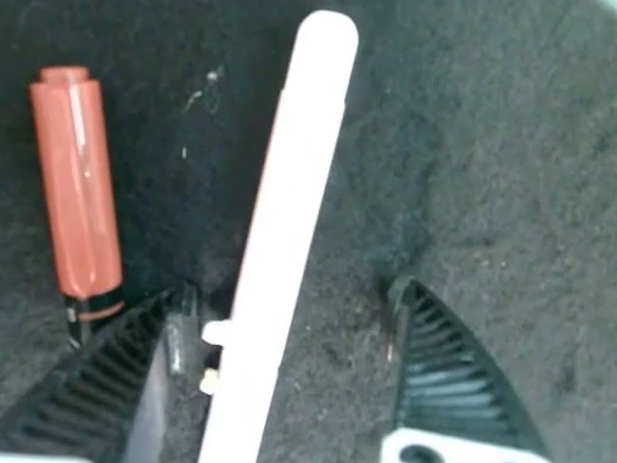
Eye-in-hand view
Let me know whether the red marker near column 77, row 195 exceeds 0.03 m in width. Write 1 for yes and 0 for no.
0
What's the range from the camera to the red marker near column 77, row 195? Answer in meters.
0.106 m
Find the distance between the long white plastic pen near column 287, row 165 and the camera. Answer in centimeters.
10.9 cm
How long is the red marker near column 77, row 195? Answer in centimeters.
5.1 cm
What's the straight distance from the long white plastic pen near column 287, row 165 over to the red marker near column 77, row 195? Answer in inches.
1.6 in
